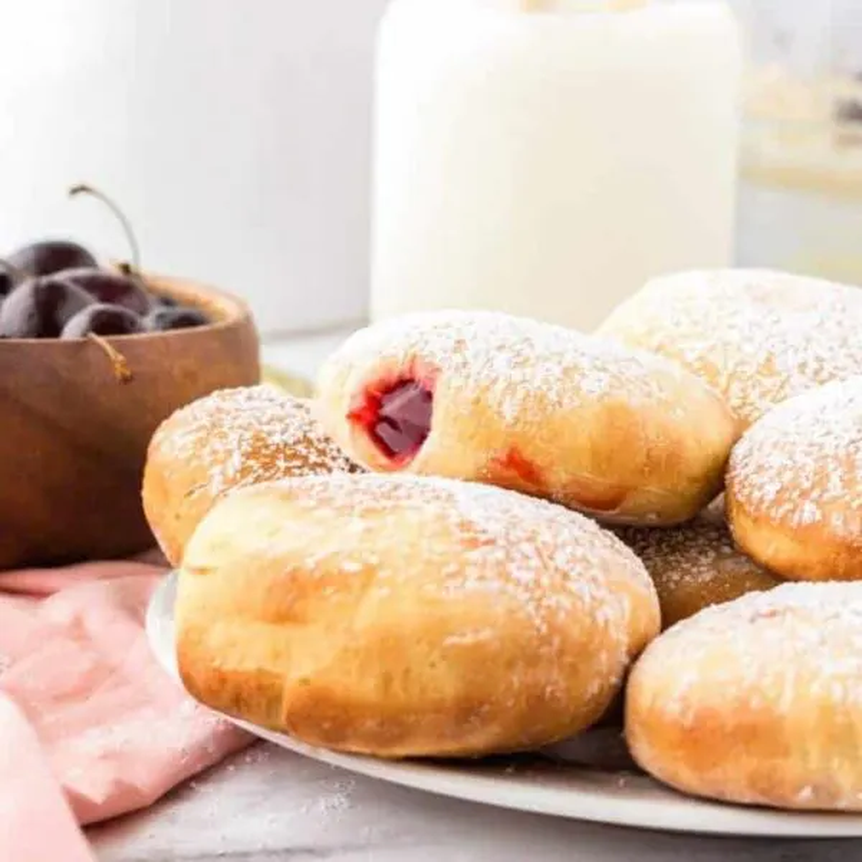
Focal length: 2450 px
(1) Can I get the width of the red jam filling at (397,418) (centimeters)?
Solution: ~1.6 cm
(2) The dark cherry at (111,288) is how far from the donut at (410,617) (centimeters)?
Solution: ~19.2 cm
(3) Actual length of the donut at (410,617), please. Report lengths in centimeters.
Solution: ~8.4 cm
(4) Find the depth of the dark cherry at (111,288). Report lengths in centimeters.
Solution: ~58.9 cm
